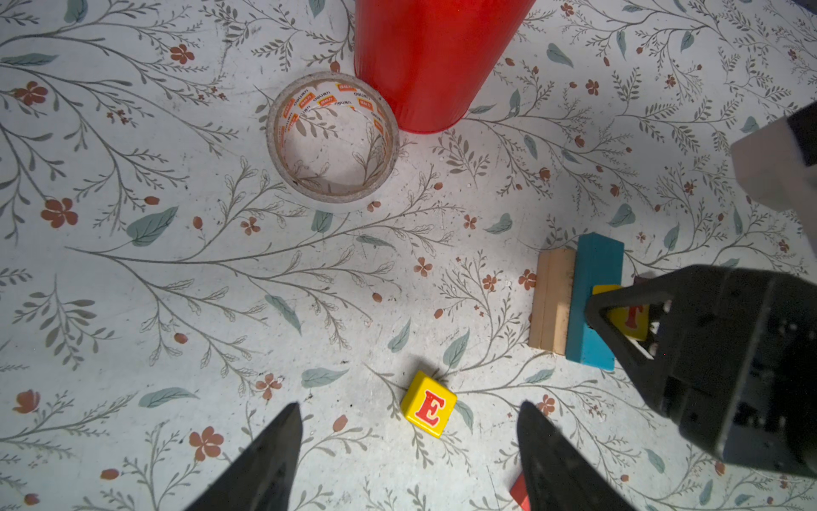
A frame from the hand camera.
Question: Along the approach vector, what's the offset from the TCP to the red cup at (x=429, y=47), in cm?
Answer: approximately 13.2 centimeters

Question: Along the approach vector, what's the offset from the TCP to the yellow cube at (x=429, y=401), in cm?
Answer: approximately 7.3 centimeters

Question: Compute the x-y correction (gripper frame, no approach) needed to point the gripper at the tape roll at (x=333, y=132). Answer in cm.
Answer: 5.6 centimeters to the left; 6.8 centimeters up

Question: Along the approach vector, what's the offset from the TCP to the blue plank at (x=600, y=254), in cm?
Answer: approximately 12.7 centimeters

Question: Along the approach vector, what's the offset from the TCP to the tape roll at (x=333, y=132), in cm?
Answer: approximately 18.1 centimeters

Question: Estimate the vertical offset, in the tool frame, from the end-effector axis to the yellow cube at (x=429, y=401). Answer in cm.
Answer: 8.4 centimeters down

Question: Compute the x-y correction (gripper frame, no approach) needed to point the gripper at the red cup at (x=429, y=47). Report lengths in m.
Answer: 0.014 meters to the right; 0.114 meters up

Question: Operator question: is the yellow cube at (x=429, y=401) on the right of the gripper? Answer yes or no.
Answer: yes

